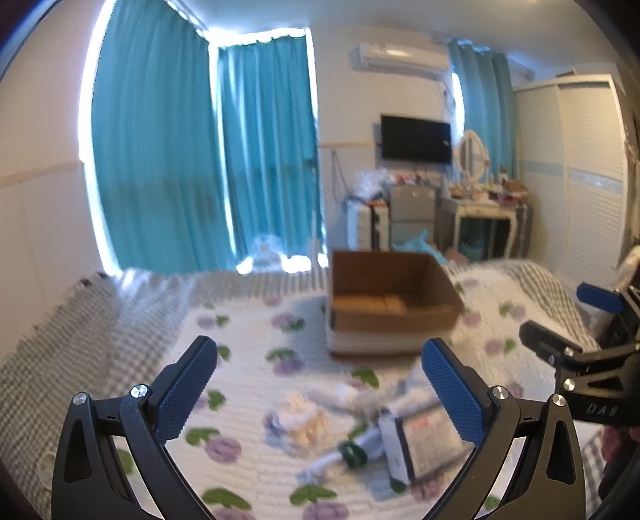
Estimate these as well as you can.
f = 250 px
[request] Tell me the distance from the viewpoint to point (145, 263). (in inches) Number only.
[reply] 41.9
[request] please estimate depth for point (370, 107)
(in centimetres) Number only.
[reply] 184.2
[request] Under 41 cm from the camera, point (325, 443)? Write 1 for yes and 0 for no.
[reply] 1
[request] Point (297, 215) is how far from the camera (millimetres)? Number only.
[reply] 2307
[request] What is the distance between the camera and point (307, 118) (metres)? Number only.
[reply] 1.981
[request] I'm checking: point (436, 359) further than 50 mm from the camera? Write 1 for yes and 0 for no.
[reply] 1
